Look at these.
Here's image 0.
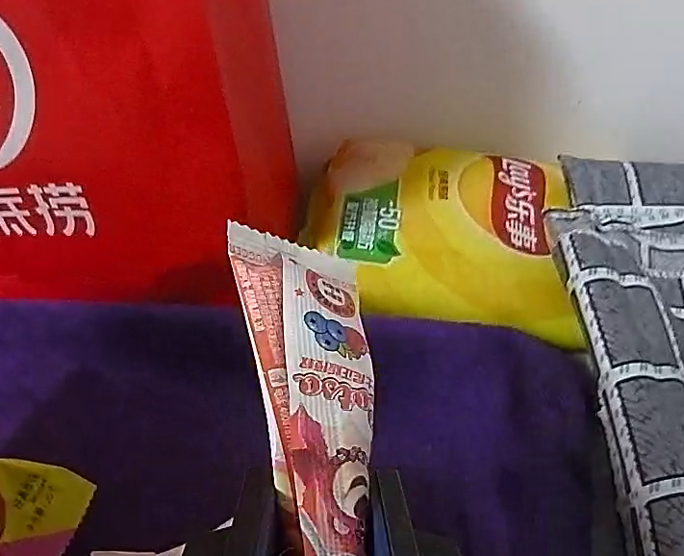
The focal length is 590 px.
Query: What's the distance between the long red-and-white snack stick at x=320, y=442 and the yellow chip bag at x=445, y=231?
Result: Approx. 17.1 cm.
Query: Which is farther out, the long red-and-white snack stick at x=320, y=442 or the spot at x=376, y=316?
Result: The spot at x=376, y=316.
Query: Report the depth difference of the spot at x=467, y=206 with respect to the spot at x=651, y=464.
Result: Approx. 11.1 cm.
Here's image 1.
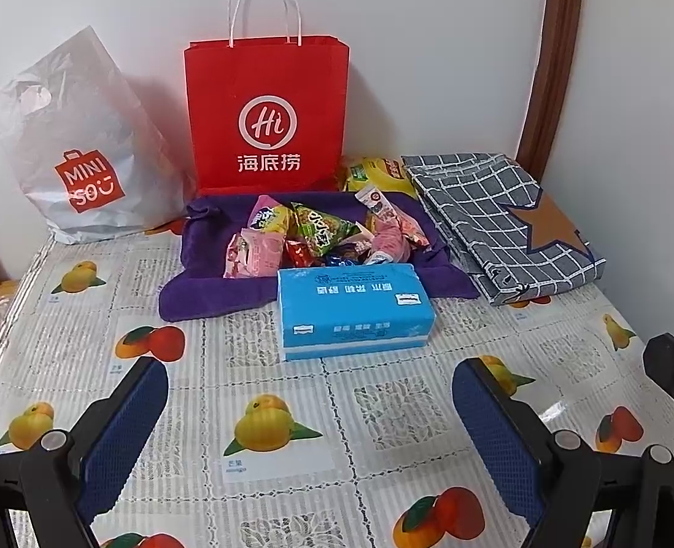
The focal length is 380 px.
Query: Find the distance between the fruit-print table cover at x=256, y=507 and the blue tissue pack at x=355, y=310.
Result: Approx. 20.5 cm.
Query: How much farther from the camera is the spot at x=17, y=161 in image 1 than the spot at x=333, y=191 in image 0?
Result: 10.0 cm.
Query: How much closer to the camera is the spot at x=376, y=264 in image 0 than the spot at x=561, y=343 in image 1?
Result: 16.5 cm.
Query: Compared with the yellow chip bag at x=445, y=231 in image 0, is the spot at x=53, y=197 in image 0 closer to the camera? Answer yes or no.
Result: Yes.
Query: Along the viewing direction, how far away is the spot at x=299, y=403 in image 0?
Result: Approx. 11.3 cm.
